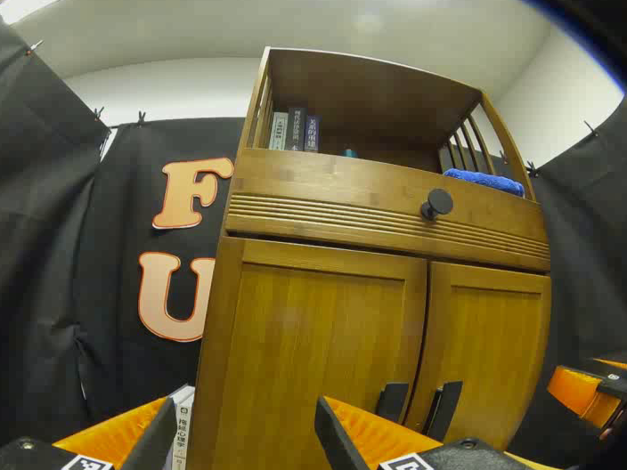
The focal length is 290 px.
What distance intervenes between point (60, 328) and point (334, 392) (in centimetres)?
92.0

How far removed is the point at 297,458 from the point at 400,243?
0.359 m

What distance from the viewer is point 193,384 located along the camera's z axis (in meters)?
0.738

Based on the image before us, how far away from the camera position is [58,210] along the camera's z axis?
681 mm

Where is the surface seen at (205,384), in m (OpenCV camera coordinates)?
(-0.125, 0.211, 0.287)

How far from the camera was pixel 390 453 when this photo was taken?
0.257 ft

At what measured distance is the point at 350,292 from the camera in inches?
13.80

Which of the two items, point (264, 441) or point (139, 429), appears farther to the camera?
point (264, 441)

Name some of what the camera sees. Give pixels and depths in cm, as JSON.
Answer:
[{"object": "drawer", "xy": [385, 204], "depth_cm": 39.4}]

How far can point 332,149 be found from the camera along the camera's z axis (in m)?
0.859

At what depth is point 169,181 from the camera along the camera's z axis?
0.931 meters

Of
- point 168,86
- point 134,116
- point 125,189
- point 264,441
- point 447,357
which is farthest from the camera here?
point 168,86

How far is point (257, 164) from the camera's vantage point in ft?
1.321

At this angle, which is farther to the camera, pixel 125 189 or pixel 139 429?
pixel 125 189

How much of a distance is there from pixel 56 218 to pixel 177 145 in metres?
0.571

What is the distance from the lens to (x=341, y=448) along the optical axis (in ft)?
0.294

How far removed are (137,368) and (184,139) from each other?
3.368ft

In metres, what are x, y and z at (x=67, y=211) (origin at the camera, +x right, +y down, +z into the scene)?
(-0.857, -0.124, 0.731)
